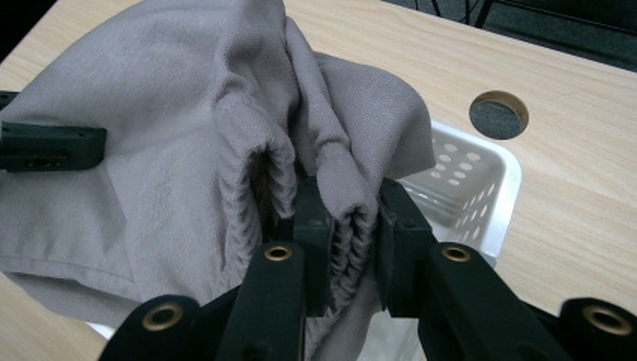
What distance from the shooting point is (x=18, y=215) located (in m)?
0.17

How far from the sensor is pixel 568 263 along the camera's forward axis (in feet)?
0.80

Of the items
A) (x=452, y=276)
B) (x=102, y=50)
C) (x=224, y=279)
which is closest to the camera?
(x=452, y=276)

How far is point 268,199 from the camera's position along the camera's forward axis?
0.10 metres

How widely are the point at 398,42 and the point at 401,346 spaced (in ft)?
0.90

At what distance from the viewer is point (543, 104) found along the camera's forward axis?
285mm

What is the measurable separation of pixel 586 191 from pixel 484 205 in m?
0.12

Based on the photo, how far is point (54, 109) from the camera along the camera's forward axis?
161 millimetres

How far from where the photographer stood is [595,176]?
260 millimetres

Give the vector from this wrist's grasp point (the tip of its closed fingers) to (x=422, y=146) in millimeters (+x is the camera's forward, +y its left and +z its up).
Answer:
(2, -28, 18)

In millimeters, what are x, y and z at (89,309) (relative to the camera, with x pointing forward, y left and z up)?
(179, 126, -71)

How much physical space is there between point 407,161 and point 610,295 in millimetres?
229

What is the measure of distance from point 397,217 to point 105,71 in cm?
15.3

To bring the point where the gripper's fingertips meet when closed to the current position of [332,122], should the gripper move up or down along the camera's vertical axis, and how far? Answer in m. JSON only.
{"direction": "up", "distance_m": 0.024}

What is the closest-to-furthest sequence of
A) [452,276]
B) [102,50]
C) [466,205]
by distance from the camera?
1. [452,276]
2. [102,50]
3. [466,205]

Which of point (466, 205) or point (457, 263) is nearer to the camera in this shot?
point (457, 263)

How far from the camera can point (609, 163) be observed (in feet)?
0.86

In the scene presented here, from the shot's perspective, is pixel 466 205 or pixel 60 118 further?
pixel 466 205

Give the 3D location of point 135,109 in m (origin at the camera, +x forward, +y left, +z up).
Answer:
(0.162, 0.090, 0.035)

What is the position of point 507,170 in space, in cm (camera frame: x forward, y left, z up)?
(19.1, -11.1, 0.6)

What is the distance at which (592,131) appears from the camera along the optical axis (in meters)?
0.27

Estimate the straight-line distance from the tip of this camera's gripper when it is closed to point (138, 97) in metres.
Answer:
0.12

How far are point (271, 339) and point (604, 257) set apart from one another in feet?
0.96

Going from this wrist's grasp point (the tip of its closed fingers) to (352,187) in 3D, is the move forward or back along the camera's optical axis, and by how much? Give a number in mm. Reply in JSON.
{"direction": "back", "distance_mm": 27}

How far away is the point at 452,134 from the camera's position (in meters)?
0.20

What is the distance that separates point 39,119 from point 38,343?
234 mm

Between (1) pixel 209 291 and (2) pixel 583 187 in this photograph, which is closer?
(1) pixel 209 291
